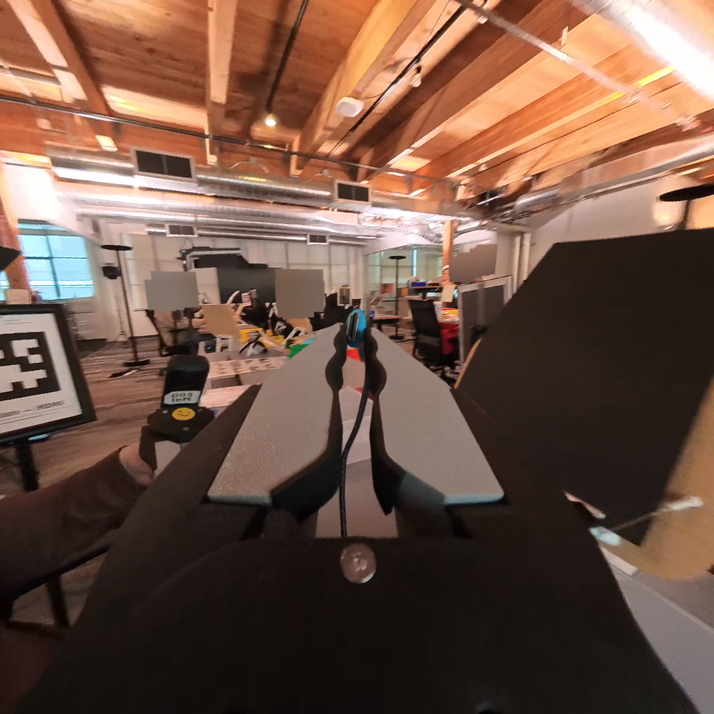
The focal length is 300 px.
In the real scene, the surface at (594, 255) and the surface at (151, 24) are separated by 4.12 m, point to point.
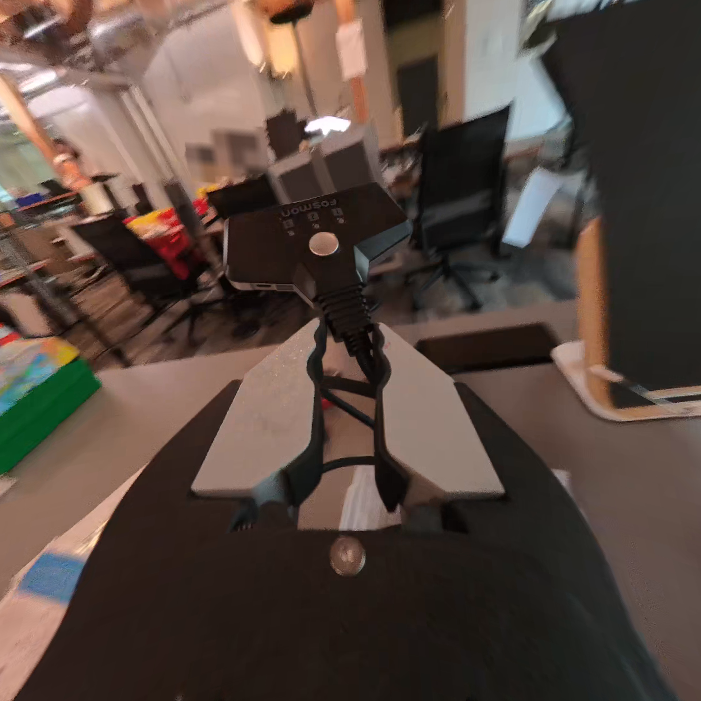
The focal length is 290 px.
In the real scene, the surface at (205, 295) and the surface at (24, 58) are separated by 4.38 m, point to point.
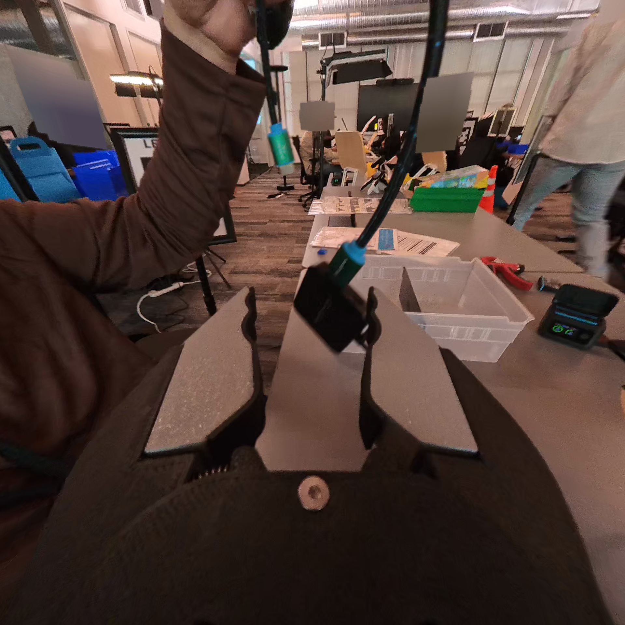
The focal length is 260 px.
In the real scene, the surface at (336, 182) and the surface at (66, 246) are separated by 2.05 m, point to point.
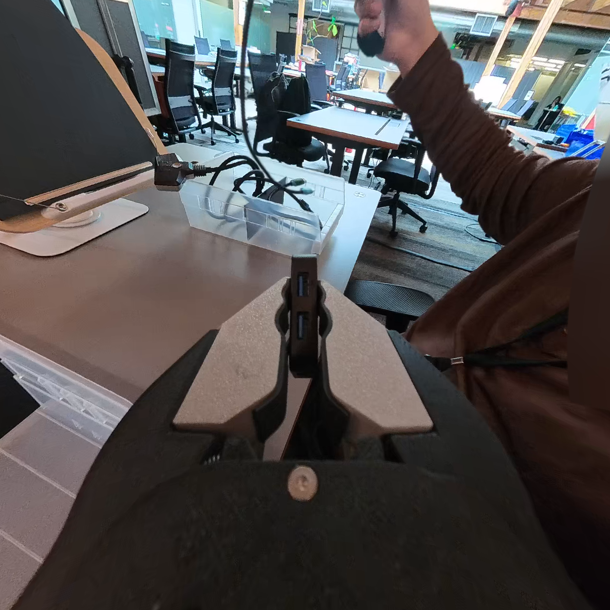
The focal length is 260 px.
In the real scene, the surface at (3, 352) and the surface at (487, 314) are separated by 0.48 m, point to point.
